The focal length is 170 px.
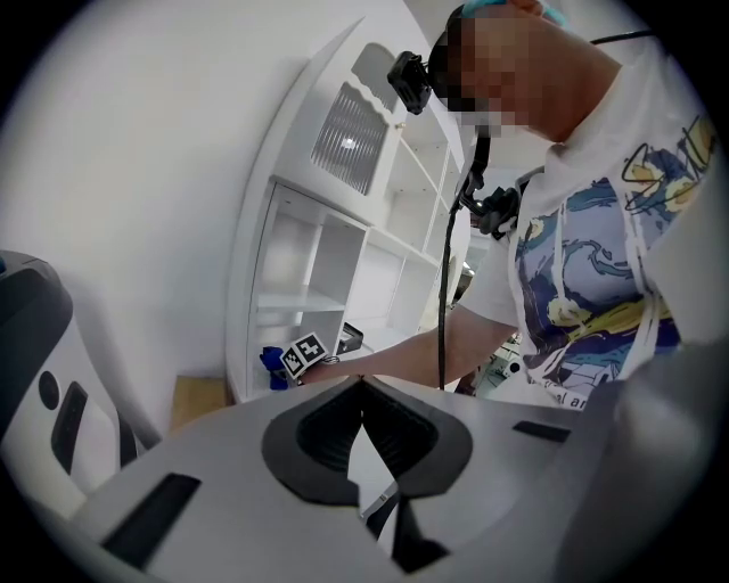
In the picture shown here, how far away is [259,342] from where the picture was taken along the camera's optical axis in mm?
565

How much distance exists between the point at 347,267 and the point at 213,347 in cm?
51.4

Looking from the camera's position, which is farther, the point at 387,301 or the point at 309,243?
the point at 387,301

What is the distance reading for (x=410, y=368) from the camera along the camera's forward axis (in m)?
0.292

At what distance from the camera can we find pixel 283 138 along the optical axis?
0.798 feet

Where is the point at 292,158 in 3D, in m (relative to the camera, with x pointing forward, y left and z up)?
(0.259, 0.129, 0.242)

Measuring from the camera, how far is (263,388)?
0.390 metres

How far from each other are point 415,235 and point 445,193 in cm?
45.6

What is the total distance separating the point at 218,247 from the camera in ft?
1.284

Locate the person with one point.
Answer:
(591, 263)

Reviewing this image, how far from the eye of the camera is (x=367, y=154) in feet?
1.223

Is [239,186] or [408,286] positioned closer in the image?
[239,186]

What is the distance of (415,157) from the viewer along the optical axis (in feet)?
1.675

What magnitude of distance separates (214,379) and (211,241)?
431 millimetres

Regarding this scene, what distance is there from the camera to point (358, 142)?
13.55 inches

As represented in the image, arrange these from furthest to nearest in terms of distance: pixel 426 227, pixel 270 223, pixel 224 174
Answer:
pixel 426 227 > pixel 224 174 > pixel 270 223

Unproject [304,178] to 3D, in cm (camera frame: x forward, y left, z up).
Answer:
(28.8, 11.1, 21.5)

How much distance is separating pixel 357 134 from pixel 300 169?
189 mm
